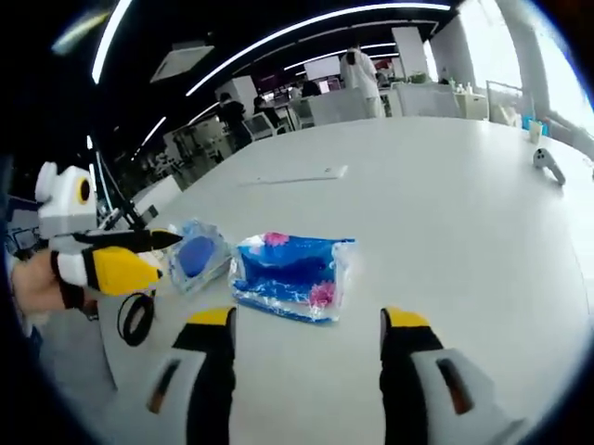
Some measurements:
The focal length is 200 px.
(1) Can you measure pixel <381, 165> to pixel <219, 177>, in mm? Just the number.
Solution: 609
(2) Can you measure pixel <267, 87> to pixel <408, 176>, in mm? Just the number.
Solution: 3637
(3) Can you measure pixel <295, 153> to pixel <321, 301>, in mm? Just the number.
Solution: 535
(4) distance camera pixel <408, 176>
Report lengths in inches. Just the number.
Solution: 12.3
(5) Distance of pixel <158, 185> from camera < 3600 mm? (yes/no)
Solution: yes
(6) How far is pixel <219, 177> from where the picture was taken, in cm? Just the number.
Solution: 71.1
